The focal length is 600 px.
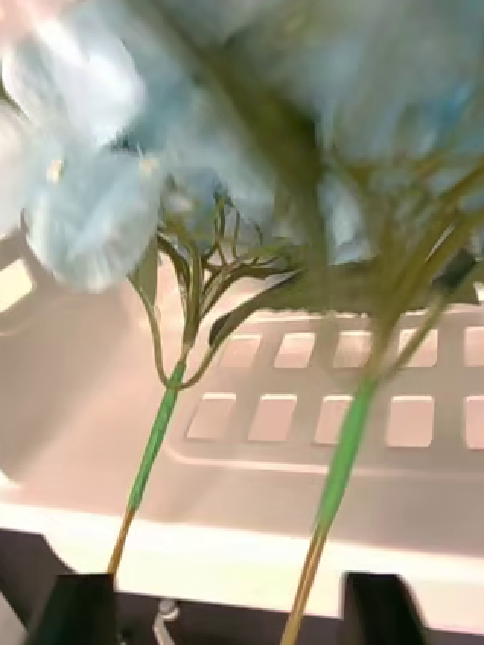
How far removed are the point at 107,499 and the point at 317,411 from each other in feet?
0.27

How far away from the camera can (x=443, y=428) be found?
0.20 metres

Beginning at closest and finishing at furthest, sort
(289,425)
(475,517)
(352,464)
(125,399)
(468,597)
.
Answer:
1. (475,517)
2. (352,464)
3. (289,425)
4. (125,399)
5. (468,597)

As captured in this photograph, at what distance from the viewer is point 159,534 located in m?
0.20

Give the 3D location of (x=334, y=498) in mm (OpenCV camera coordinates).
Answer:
(29, 55, 189)

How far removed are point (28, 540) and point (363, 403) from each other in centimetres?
206.9

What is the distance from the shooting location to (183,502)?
0.21 m

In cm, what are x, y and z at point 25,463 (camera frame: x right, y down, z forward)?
(-8.6, 5.6, 23.9)

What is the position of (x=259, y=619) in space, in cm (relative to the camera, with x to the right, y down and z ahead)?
(5.2, 88.5, 180.9)

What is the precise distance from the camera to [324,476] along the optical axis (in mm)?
199

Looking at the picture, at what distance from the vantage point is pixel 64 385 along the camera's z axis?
261mm

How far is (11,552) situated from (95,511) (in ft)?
7.05

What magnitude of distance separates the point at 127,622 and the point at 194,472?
2105 mm

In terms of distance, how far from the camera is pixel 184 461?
8.70 inches

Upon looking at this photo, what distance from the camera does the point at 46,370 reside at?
0.25m

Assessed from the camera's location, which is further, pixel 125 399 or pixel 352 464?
pixel 125 399

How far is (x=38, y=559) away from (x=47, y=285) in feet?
6.76

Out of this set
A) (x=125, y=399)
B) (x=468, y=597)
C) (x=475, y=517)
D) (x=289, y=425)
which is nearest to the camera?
(x=475, y=517)

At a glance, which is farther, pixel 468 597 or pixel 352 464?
pixel 468 597

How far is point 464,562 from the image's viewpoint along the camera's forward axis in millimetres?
167

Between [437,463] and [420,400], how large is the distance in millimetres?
29

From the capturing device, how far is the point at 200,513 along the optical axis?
0.20 meters

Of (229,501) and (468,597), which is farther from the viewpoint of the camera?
(468,597)
